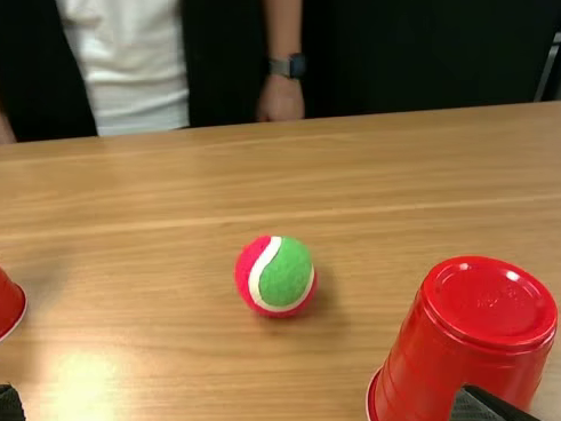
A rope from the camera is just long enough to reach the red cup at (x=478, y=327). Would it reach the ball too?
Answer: no
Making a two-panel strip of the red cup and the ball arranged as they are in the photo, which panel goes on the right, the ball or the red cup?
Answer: the red cup
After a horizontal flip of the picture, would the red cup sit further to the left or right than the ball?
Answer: left
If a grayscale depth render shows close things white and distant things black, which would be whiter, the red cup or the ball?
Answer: the red cup
